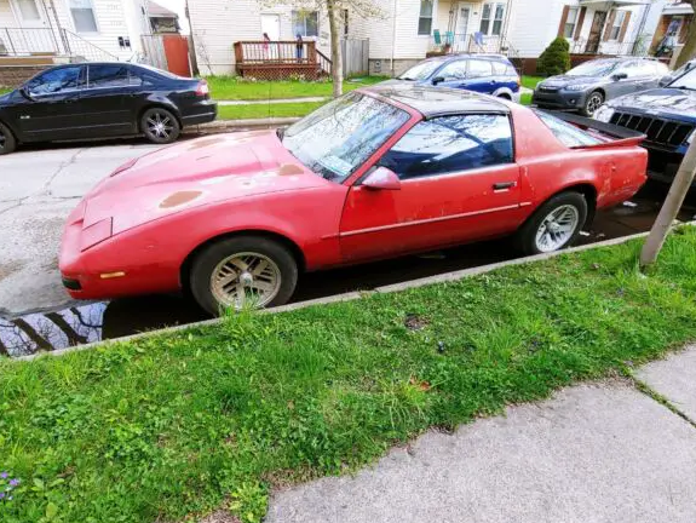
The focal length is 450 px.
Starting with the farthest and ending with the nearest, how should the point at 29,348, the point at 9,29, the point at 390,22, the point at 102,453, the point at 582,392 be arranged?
1. the point at 390,22
2. the point at 9,29
3. the point at 29,348
4. the point at 582,392
5. the point at 102,453

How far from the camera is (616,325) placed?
3011 mm

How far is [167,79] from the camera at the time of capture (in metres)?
8.42

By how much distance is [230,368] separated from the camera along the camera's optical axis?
2531 mm

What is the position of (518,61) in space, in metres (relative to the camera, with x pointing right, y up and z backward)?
(8.77, 10.31, -23.16)

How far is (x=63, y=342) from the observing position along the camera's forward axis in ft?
10.2

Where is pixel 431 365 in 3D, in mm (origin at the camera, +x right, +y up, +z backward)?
(489, -609, -2628)

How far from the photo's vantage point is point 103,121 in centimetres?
809

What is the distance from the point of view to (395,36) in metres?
20.0

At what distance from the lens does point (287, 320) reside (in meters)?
2.98

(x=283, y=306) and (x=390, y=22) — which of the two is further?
(x=390, y=22)

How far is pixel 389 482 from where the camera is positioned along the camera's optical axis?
2.02 metres

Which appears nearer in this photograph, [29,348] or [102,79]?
[29,348]

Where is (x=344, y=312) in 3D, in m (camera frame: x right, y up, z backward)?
(-0.03, -0.35, -3.05)

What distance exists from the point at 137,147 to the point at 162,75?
144 centimetres

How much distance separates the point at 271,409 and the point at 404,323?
111cm

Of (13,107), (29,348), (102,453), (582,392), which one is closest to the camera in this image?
(102,453)

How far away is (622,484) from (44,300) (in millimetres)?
4015

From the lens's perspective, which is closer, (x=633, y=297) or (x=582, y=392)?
(x=582, y=392)

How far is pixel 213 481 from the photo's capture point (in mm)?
1946

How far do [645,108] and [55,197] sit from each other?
7.68 meters

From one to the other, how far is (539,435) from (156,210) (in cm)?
257

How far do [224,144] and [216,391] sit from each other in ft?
7.57
